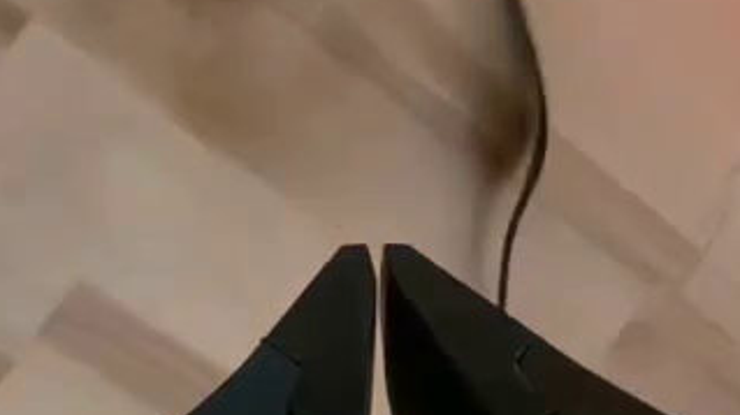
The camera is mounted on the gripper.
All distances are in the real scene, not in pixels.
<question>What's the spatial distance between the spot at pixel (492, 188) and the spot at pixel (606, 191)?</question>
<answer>3.2 cm</answer>
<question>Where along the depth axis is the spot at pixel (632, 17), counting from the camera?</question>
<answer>19.4 cm</answer>
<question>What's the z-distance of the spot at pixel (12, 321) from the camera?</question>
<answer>17.7 cm</answer>
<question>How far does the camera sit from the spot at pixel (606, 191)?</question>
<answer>20.3 cm</answer>
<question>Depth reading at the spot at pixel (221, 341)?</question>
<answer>19.0 cm</answer>
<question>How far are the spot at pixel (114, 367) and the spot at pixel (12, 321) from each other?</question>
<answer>2.7 cm</answer>
